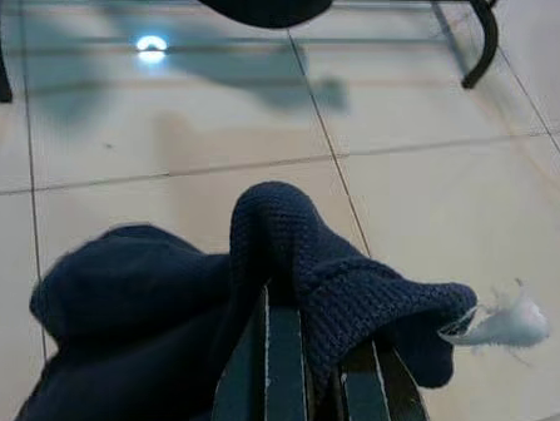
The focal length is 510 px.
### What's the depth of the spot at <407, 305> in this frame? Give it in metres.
0.077 m

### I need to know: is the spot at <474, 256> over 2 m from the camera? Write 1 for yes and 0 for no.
0

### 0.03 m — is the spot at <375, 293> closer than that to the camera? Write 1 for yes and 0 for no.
0

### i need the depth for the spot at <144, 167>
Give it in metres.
0.882 m

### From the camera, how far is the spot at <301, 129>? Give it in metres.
0.995 m

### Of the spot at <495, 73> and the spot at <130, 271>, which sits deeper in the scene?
The spot at <495, 73>

